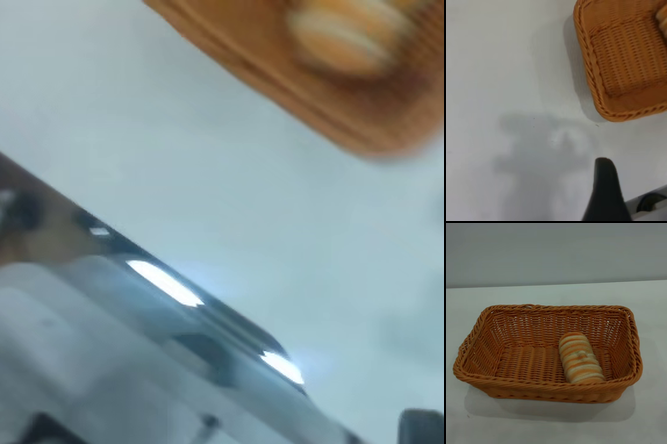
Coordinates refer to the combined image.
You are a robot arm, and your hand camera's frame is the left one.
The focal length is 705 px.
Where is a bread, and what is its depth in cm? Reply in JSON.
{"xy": [349, 31], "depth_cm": 37.5}
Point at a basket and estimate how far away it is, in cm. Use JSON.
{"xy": [387, 127], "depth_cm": 37.6}
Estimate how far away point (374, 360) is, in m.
0.445
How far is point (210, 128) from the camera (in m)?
0.448
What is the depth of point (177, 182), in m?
0.455
